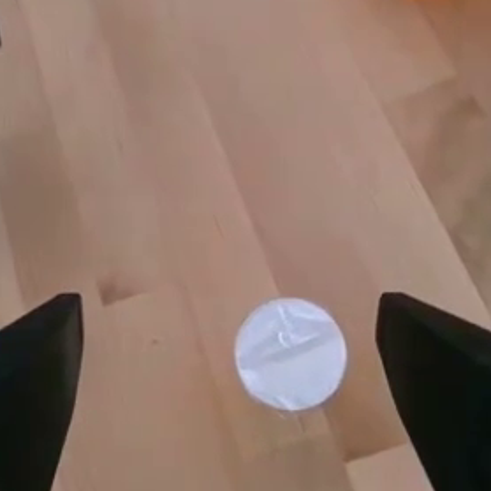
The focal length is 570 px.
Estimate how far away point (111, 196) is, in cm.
35.0
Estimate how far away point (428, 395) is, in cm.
8.8
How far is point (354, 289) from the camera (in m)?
0.303
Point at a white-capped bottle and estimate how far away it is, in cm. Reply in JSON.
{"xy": [291, 352], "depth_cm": 23.4}
